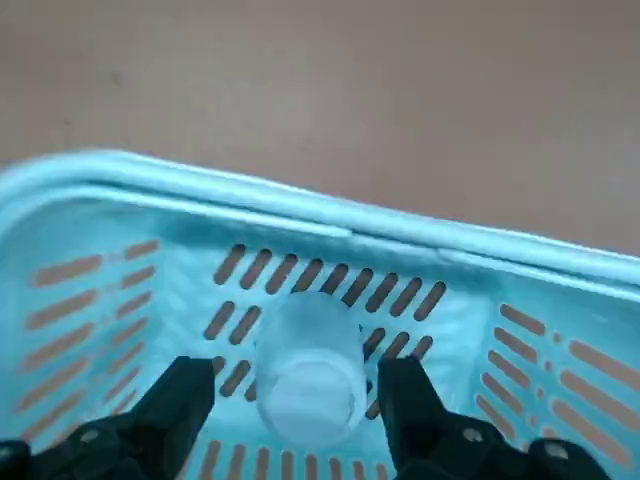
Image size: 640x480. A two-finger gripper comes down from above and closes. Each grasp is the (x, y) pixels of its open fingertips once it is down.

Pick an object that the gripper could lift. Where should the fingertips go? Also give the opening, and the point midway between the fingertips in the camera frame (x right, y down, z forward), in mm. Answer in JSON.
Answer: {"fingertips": [[238, 370], [381, 359]], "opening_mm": 80, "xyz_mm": [-7, 68, 216]}

